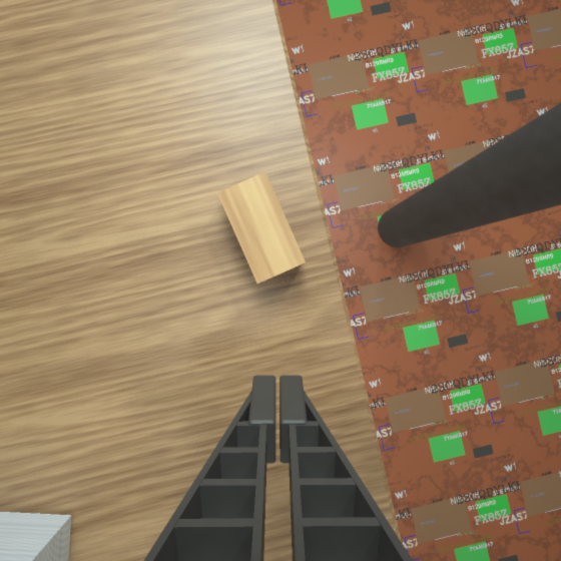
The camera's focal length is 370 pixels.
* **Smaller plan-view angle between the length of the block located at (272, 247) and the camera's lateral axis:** 66°
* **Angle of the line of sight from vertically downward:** 1°
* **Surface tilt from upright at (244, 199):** 90°
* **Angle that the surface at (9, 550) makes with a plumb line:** 0°
